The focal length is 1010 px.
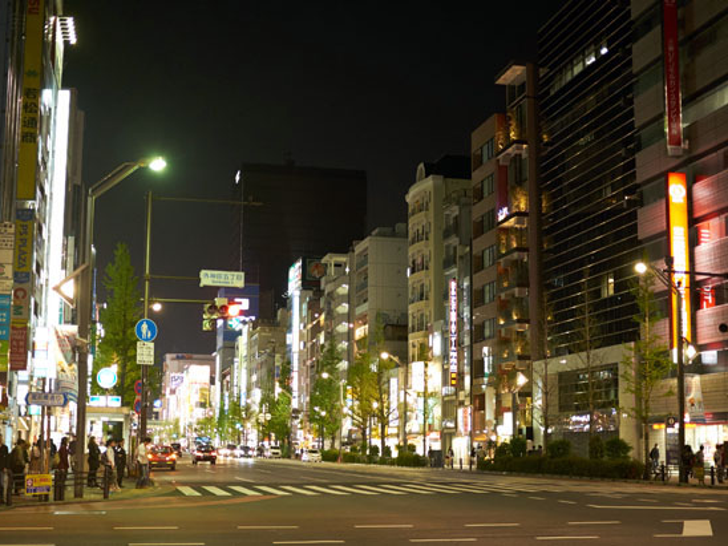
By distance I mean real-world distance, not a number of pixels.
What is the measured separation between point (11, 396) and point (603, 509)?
134 ft

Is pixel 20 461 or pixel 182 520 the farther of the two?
pixel 20 461

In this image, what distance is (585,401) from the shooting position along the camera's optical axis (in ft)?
223

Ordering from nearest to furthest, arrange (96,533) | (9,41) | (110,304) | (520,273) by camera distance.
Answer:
(96,533)
(9,41)
(110,304)
(520,273)

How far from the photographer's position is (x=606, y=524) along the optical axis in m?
19.9

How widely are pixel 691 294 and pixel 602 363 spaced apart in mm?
9441

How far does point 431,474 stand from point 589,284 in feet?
63.8

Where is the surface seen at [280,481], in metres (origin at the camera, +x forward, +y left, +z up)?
(42.46, 3.51, -8.82)

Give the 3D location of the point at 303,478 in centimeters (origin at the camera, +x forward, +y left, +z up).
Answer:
(4587, 276, -940)

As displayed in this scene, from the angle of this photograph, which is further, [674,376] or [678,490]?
[674,376]

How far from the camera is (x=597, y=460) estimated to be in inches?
1907

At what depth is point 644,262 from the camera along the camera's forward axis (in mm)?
51758

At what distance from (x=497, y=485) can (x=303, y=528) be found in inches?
861

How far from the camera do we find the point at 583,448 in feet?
222

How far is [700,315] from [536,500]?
105ft

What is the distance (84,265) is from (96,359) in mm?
44603

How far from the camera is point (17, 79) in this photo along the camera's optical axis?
53510 mm

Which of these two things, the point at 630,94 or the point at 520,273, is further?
the point at 520,273

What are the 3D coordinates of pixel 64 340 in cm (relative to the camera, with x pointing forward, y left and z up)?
(4234, 1267, -286)

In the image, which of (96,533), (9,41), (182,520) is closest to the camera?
(96,533)

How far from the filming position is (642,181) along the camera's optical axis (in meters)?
62.6

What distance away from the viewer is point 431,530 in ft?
60.6

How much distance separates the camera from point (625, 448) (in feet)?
162
